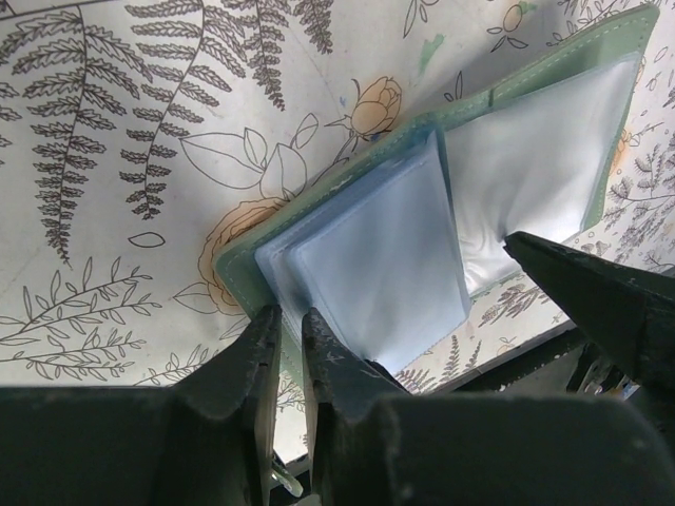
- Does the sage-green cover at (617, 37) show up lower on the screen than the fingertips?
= no
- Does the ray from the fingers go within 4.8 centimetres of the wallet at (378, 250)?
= yes
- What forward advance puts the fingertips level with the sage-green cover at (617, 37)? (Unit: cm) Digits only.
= 6.0
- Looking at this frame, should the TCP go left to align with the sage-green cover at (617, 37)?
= no
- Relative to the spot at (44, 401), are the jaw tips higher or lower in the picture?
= higher
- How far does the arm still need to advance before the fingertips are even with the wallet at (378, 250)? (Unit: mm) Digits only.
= 14
